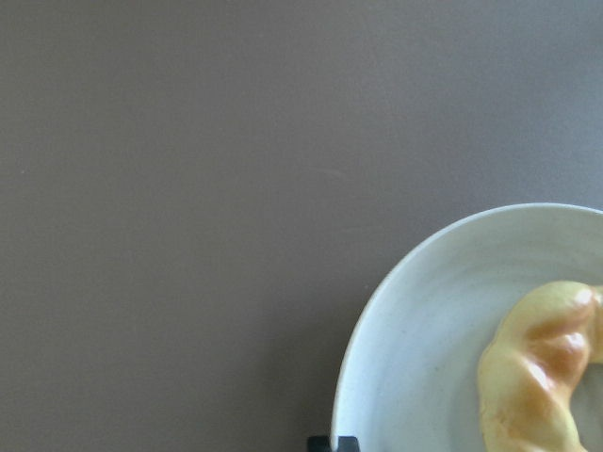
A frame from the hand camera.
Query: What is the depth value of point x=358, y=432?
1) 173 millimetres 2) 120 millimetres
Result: 1) 173 millimetres
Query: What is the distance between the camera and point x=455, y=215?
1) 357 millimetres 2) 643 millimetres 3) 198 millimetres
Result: 3) 198 millimetres
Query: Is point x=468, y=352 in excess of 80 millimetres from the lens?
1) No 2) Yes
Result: 2) Yes
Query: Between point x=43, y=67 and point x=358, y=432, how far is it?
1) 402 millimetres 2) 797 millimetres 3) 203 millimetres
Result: 3) 203 millimetres
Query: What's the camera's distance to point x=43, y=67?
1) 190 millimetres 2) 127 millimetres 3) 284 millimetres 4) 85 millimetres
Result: 1) 190 millimetres
